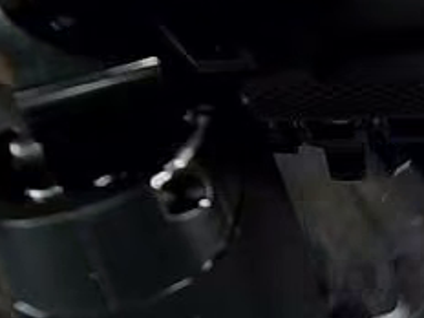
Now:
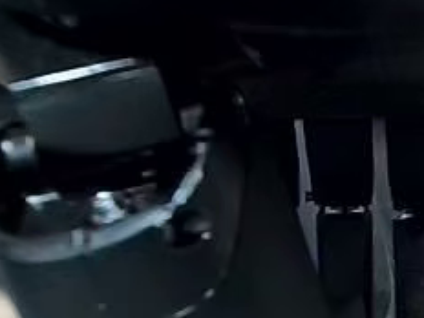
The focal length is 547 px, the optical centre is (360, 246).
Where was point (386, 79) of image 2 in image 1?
on the gripper
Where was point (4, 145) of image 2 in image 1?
on the gripper
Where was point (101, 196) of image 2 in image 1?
moved
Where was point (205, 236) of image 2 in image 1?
on the gripper
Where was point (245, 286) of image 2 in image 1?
on the gripper
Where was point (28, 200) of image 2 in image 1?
on the gripper
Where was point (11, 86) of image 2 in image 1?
on the gripper
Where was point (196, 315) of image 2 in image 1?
on the gripper
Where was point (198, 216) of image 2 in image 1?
on the gripper
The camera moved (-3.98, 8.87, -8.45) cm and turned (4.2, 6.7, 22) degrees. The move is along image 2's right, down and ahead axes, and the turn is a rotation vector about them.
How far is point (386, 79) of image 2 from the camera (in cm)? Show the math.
Match in image 1: it moves with the camera, so can't triangulate
Depth ≈ 6.3 cm
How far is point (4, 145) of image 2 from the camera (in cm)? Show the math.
Match in image 1: it moves with the camera, so can't triangulate
Depth ≈ 6.1 cm
